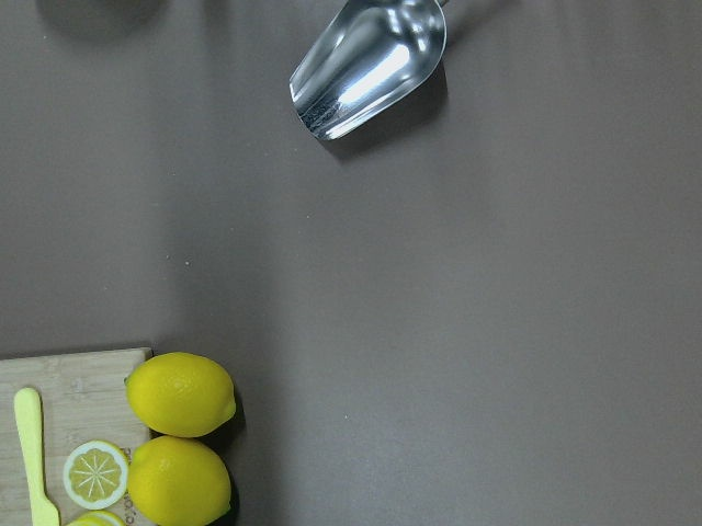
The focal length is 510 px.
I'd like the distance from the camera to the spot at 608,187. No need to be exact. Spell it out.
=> four hundred forty-three millimetres
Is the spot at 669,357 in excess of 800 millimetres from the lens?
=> no
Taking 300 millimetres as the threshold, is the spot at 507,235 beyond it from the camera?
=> yes
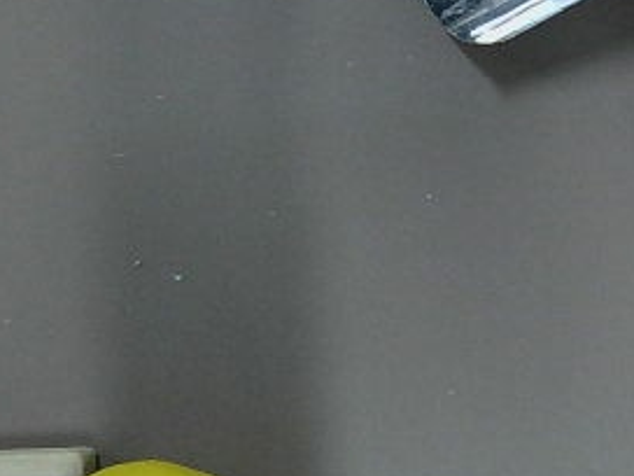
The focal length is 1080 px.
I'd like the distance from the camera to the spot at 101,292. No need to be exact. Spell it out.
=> five hundred millimetres
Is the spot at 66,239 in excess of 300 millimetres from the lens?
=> yes
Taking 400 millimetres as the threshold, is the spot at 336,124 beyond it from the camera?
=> yes
